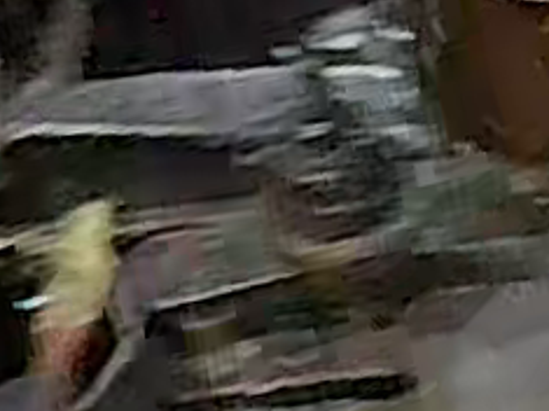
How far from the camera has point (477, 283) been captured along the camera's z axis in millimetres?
586

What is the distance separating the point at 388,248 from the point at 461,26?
108 millimetres

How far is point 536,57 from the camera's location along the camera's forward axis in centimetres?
51.7

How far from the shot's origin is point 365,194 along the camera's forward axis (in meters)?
0.602

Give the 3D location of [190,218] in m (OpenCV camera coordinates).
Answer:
(-0.037, 0.006, 0.654)

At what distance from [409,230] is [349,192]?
0.030 metres

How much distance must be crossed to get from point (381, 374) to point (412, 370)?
13 mm

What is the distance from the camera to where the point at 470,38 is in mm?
529

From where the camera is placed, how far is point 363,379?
58.4 cm

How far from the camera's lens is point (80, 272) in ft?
1.841

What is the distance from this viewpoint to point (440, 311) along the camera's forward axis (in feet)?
1.923

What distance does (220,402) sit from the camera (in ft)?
1.936

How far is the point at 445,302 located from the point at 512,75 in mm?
109

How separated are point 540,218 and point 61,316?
0.194 metres

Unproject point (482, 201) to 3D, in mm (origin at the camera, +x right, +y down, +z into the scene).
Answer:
(85, -1, 592)

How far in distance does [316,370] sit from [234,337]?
0.037 meters

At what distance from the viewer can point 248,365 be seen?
1.952 ft

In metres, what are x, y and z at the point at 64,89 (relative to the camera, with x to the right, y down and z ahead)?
(-0.107, -0.059, 0.756)
